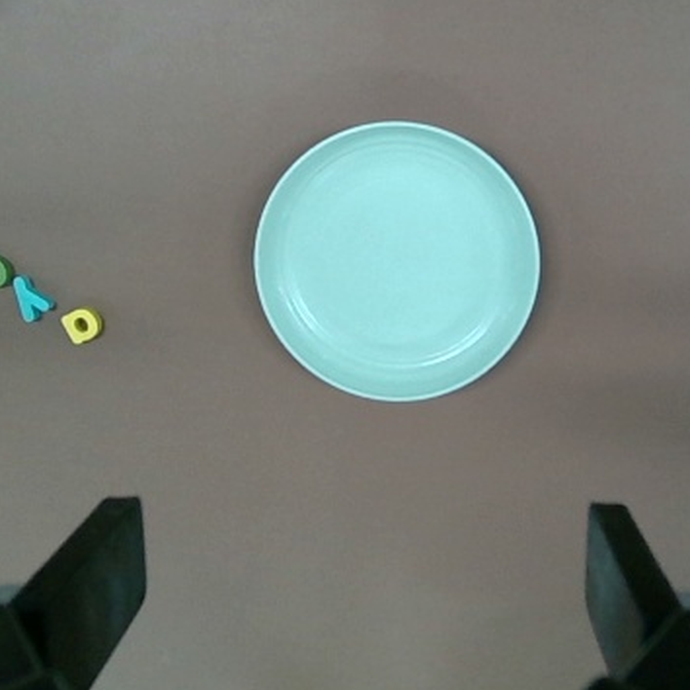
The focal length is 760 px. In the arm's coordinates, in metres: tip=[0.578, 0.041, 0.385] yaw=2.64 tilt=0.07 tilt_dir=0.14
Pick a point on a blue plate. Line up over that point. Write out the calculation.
Blue plate: pixel (398, 240)
Where the gripper would land: (432, 242)
Error right in the image: about -0.024 m
Error up in the image: about 0.002 m
Image right, in the arm's axes = (cos(yaw), sin(yaw)) = (cos(2.64), sin(2.64)) = (-0.877, 0.481)
Image up, in the arm's axes = (-sin(yaw), cos(yaw)) = (-0.481, -0.877)
Move = error right * image right + error up * image up = -0.024 * (-0.877, 0.481) + 0.002 * (-0.481, -0.877) = (0.020, -0.013) m
Goal = tip + move = (0.578, 0.041) + (0.020, -0.013) = (0.598, 0.028) m
Distance to move = sqrt(0.020^2 + (-0.013)^2) = 0.024 m
Lined up before moving (within 0.02 m)? 0.024 >= 0.02, so no
